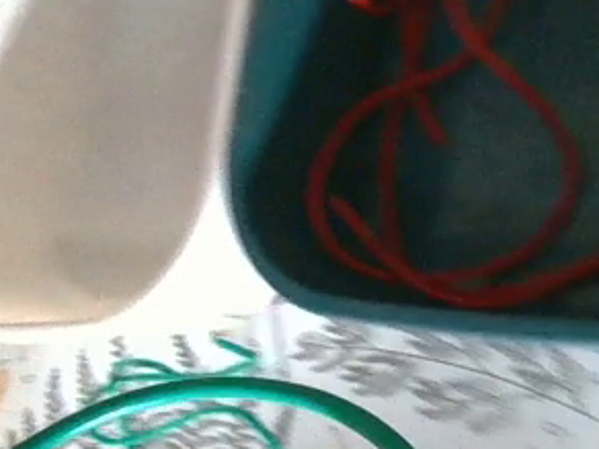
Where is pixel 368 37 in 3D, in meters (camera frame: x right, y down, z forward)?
(0.025, -0.067, 0.286)

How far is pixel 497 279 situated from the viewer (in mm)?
245

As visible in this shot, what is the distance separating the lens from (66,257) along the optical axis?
371 millimetres

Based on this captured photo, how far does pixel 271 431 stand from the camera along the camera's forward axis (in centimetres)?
28.6

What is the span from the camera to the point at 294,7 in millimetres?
255

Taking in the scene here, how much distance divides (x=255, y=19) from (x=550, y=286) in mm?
120

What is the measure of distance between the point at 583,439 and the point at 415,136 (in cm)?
11.6

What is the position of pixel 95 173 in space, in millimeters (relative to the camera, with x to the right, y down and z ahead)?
(-89, -23, 374)

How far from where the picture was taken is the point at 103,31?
397 mm

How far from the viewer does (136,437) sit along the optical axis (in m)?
0.321

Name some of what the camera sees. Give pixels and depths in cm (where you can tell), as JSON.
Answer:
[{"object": "white tray", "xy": [78, 76], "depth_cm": 39.3}, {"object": "teal tray", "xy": [552, 310]}]

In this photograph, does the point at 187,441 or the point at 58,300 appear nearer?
the point at 187,441

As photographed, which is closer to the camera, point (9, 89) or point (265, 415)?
point (265, 415)

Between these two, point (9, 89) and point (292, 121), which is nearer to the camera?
point (292, 121)

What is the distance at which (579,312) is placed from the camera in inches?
9.00

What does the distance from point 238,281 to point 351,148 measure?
0.220 feet

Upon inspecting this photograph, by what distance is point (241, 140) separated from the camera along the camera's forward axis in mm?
240

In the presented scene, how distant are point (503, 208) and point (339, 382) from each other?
0.082 m
